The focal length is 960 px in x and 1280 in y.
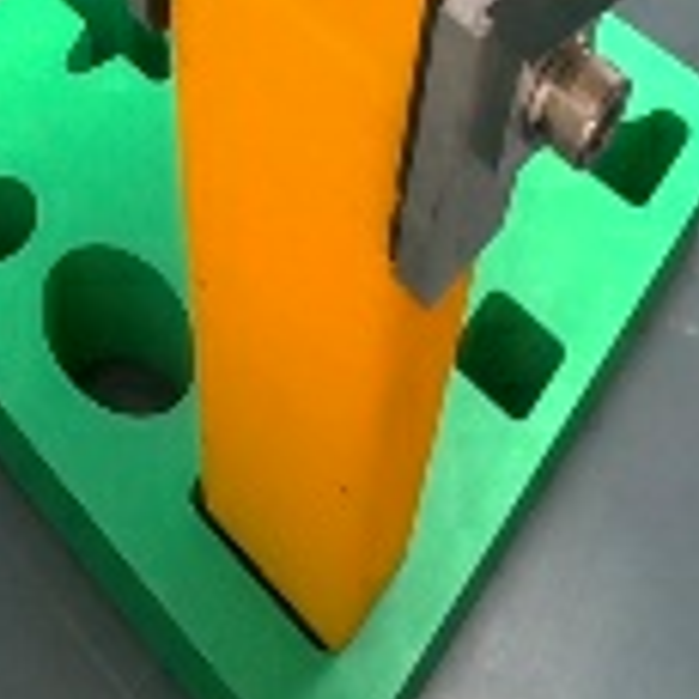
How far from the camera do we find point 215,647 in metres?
0.247

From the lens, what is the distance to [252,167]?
0.154 m

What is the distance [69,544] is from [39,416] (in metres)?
0.044

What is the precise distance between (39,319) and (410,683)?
135 mm

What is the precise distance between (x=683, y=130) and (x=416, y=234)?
0.787 feet

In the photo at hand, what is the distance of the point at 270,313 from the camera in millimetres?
176

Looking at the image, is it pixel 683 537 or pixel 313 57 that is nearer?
pixel 313 57

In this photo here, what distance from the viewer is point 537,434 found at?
28.1cm

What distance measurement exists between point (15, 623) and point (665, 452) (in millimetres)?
221

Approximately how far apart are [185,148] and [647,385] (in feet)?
0.758

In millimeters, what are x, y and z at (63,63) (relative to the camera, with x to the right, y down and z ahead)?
(-101, -76, 326)

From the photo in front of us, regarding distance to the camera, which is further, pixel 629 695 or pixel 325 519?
pixel 629 695

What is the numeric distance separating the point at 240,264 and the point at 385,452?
40mm

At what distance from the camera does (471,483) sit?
0.897 feet

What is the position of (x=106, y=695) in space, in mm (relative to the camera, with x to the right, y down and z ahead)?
(-74, 80, 288)

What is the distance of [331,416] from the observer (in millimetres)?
183

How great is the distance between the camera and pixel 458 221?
0.419 ft

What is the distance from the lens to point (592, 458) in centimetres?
33.7

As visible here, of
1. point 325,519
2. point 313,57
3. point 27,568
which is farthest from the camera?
point 27,568

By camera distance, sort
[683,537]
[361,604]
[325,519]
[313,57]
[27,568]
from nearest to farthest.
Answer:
[313,57], [325,519], [361,604], [27,568], [683,537]

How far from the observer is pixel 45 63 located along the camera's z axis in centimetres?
32.5

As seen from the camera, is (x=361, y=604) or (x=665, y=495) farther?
(x=665, y=495)

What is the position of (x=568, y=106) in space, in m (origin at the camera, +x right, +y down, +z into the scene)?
(0.024, -0.020, 0.108)
